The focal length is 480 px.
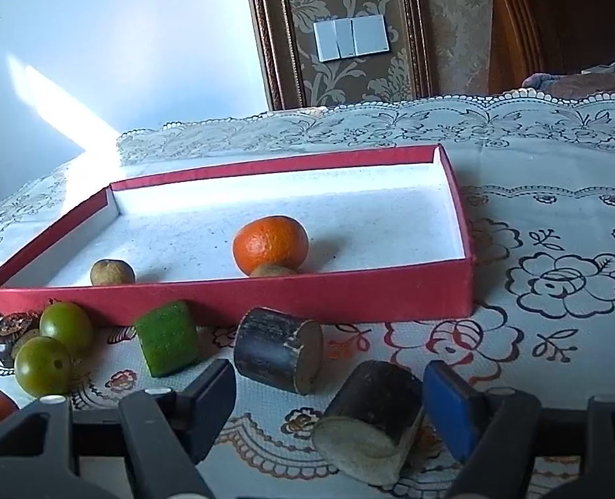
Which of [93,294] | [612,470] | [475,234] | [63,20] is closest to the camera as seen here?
[612,470]

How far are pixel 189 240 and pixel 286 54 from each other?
0.710 metres

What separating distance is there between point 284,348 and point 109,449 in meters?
0.113

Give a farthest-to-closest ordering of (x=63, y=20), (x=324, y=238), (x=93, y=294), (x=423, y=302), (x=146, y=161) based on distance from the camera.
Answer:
1. (x=63, y=20)
2. (x=146, y=161)
3. (x=324, y=238)
4. (x=93, y=294)
5. (x=423, y=302)

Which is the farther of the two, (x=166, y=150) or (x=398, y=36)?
(x=398, y=36)

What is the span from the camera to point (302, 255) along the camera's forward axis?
10.93 inches

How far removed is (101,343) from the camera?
0.267m

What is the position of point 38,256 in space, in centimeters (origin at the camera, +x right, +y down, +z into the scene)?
(-21.7, 0.6, 34.6)

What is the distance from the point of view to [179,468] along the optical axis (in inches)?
2.62

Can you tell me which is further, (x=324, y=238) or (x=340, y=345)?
(x=324, y=238)

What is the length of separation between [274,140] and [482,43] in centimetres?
87.8

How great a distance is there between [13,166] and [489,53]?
1.225 meters

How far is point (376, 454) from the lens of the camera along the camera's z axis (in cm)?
14.9

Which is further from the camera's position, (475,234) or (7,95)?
(7,95)

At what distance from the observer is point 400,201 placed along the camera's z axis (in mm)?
363

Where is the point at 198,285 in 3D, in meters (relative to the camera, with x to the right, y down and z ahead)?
(-0.055, 0.018, 0.239)

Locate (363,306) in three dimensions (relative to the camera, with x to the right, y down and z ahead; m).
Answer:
(0.027, 0.028, 0.233)

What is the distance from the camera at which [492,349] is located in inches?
8.08

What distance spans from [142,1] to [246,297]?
35.03 inches

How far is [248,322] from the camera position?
0.682 ft

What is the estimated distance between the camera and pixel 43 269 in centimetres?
34.6

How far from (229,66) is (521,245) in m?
0.861

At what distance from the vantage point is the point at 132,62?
3.005 ft
